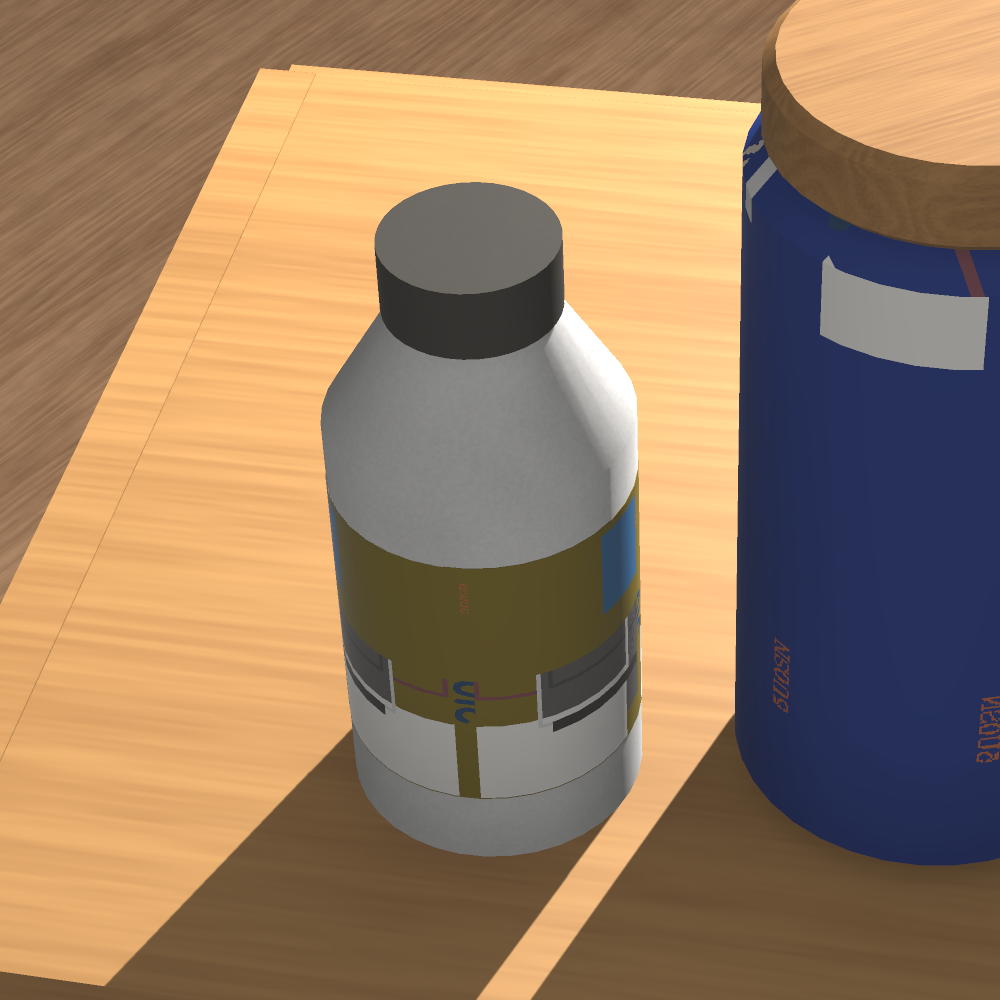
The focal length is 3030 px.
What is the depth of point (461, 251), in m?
0.479
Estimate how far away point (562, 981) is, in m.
0.517
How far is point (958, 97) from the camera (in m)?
0.447
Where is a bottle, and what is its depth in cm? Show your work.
Location: (486, 534)
Endpoints: (330, 523), (638, 514)
Span in pixels = √((638 - 330)² + (523 - 514)²) = 308 px
Real span ≈ 5.2 cm
Depth = focal length · real span / span in pixels = 3030 · 5.2 / 308 = 51.2 cm
